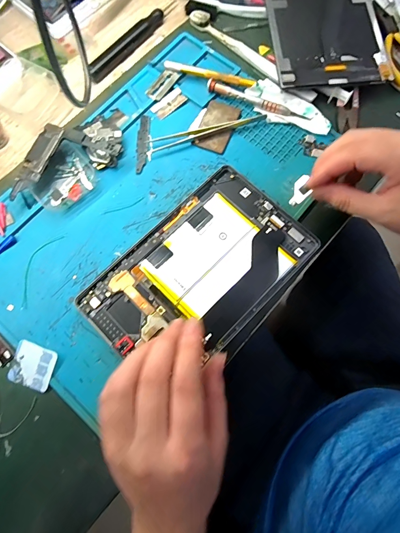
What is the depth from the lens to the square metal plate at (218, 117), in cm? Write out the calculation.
Edge pixels: (227, 104), (206, 150)
Actual size parallel to the image plane ≈ 5.5 cm
Size in the image = √((227 - 206)² + (150 - 104)²) = 51 px
Focal length ≈ 320 px
Distance = focal length × actual size / size in the image = 320 × 5.5 / 51 = 34.5 cm
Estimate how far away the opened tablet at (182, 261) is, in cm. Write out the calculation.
Edge pixels: (121, 357), (284, 211)
Actual size parallel to the image plane ≈ 20.7 cm
Size in the image = √((284 - 121)² + (357 - 211)²) = 219 px
Distance = focal length × actual size / size in the image = 320 × 20.7 / 219 = 30.2 cm
